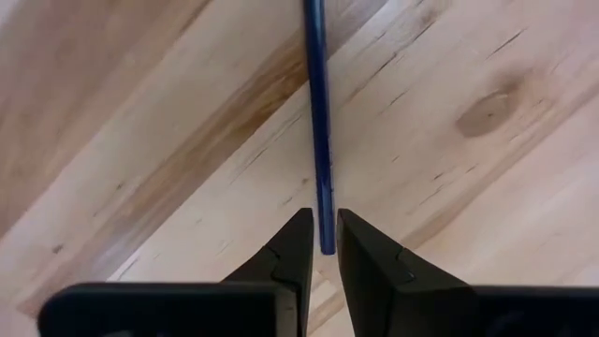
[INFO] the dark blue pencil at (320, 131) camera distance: 4.9 in.
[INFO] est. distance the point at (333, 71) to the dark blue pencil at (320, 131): 0.9 in.
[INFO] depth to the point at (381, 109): 4.9 in.
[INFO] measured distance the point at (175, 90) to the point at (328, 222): 3.3 in.
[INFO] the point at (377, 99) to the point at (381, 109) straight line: 0.2 in.
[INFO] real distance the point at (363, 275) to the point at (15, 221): 5.6 in.
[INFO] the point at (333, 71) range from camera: 4.6 in.
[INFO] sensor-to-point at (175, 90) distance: 4.5 in.
